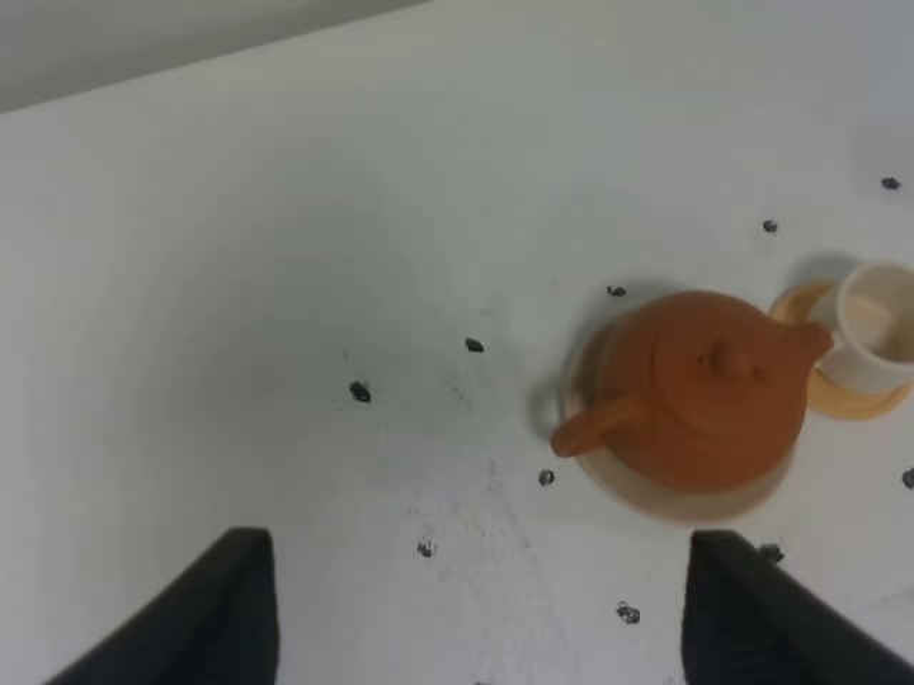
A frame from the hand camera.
- If the fingers spread to 40 mm, is the brown teapot too wide for them? True or false?
= True.
- Should the brown teapot go left or right if it is to be horizontally centred in this photo?
= left
- Holding the camera still, in which sideways direction must the pale beige saucer @ column 833, row 400 be moved to be centred in the image?
= left
